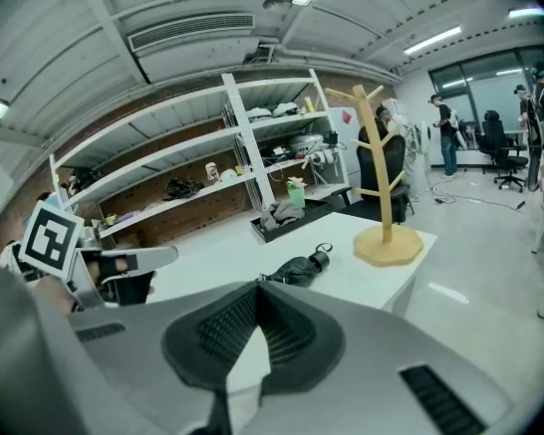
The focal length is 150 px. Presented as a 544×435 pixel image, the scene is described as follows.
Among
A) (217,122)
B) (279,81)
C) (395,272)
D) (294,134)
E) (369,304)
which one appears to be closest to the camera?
(369,304)

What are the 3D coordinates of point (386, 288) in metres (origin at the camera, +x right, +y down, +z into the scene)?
(0.193, 0.120, 0.211)

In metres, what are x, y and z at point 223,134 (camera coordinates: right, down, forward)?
(-0.400, -0.694, 1.118)

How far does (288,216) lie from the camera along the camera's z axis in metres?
0.547

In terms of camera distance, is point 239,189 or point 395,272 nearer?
point 395,272

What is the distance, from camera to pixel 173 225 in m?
1.685

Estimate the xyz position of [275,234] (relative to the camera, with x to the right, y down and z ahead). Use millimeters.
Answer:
(12, 59, 524)

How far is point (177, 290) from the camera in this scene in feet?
1.250

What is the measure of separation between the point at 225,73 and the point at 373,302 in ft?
8.420

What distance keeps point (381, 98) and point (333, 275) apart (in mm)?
4625

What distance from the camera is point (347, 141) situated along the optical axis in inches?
64.95

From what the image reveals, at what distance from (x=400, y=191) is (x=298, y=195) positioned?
817 millimetres

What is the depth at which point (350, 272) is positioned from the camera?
0.917ft

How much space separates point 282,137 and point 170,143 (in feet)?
4.845

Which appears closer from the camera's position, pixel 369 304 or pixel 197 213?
pixel 369 304

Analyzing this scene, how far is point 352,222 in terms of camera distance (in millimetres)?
467

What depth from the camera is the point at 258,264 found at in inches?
16.26

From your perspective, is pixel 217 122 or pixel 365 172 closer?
pixel 365 172

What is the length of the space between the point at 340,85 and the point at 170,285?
372.2 centimetres

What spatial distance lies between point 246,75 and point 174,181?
6.207 ft

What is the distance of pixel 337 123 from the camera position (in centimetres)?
155.5

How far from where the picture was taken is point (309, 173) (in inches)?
84.83

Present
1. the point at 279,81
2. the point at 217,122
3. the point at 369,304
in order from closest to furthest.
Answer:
the point at 369,304 < the point at 279,81 < the point at 217,122
